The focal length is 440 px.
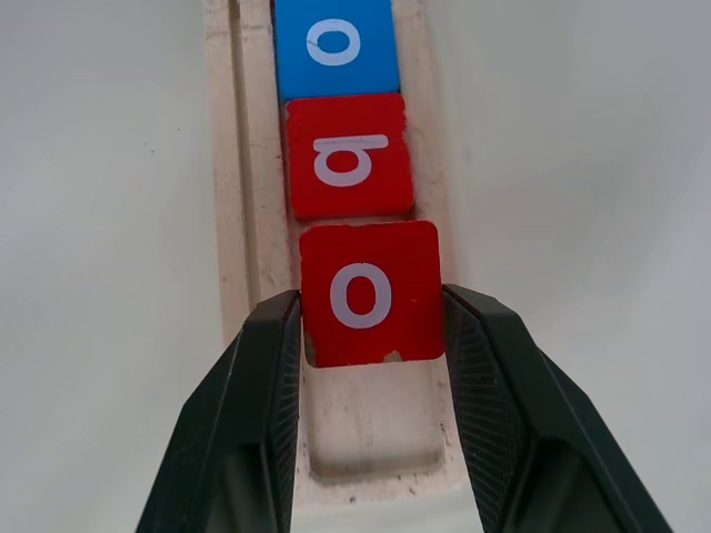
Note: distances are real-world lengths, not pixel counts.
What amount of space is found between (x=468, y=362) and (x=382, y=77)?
7.6 centimetres

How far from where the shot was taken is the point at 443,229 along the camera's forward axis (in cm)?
11.9

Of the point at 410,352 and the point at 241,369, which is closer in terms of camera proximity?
the point at 241,369

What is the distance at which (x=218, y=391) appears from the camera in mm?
65

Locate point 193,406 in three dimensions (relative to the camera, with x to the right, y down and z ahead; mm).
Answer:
(-23, 21, 64)

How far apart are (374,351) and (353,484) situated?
0.116 feet

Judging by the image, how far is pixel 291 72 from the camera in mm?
113

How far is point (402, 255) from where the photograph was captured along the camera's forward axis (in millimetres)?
99

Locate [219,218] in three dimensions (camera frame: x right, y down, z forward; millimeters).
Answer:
(-34, -12, 114)

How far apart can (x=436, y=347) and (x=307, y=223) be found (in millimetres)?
44

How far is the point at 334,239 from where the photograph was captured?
0.326 ft

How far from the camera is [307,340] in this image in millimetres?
97

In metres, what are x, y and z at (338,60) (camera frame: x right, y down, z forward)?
(-0.003, -0.054, 0.114)

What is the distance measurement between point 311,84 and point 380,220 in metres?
0.04

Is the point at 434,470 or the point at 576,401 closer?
the point at 576,401

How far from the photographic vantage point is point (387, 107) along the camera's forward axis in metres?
0.11

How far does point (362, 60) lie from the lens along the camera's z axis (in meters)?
0.11

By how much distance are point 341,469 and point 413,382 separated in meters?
0.03

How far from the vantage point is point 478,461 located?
0.08 meters

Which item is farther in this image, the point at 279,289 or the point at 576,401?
the point at 279,289

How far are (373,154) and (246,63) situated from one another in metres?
0.04
